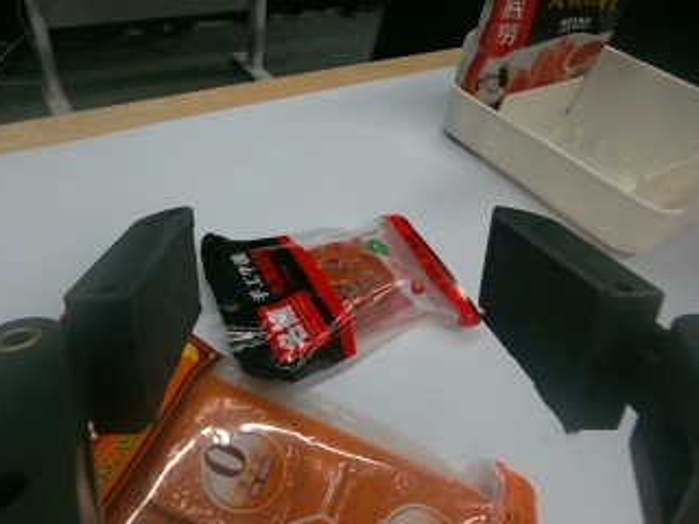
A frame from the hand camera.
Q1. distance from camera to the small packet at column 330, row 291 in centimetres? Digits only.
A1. 27.7

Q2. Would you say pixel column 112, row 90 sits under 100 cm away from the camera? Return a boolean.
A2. False

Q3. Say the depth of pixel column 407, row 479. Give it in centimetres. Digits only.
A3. 21.6

